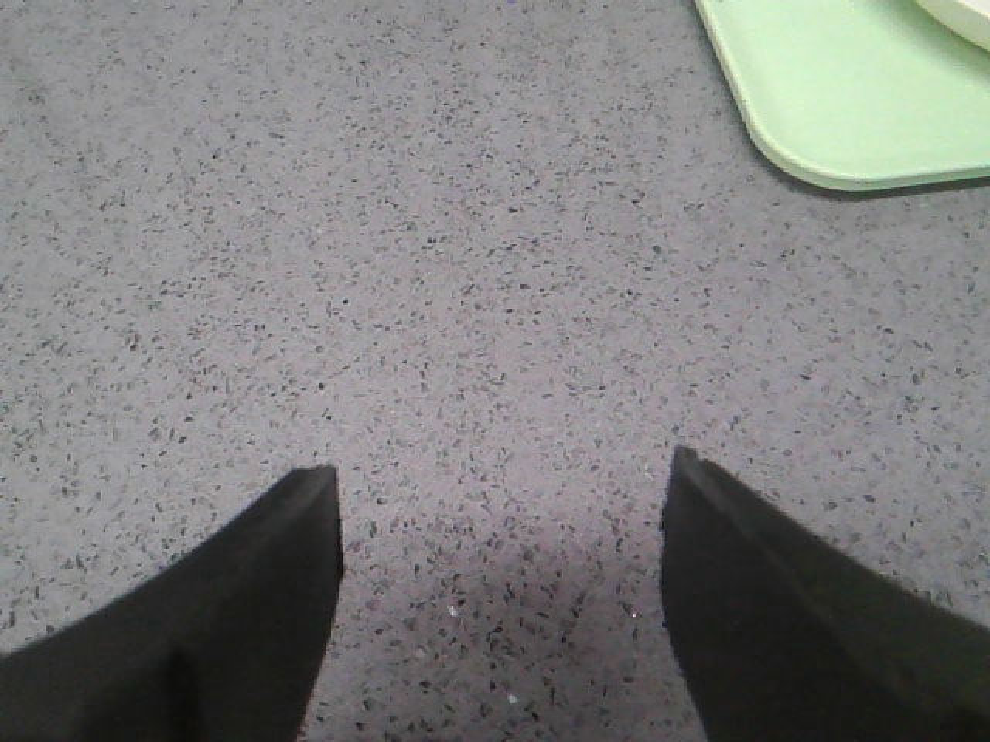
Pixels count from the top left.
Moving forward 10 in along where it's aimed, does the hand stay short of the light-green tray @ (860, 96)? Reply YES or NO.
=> NO.
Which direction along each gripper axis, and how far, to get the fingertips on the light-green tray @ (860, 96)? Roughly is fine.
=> Right by 6 in, up by 2 in, forward by 8 in.
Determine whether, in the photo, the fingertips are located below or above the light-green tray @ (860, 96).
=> Below.
